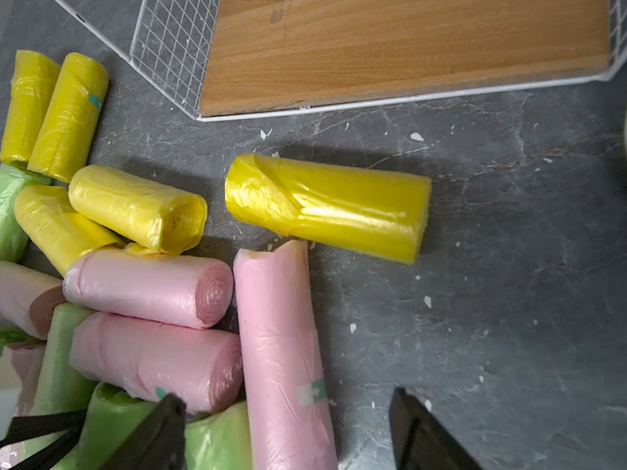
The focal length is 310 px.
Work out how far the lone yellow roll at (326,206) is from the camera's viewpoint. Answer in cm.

Seen from the camera, the lone yellow roll at (326,206) lies at a depth of 18 cm.

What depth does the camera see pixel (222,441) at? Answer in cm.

Pixel (222,441) lies at roughly 19 cm from the camera.

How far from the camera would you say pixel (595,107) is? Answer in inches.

Looking through the camera, pixel (595,107) is about 7 in away.

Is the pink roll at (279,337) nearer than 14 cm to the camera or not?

no

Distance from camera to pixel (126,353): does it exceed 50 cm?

no

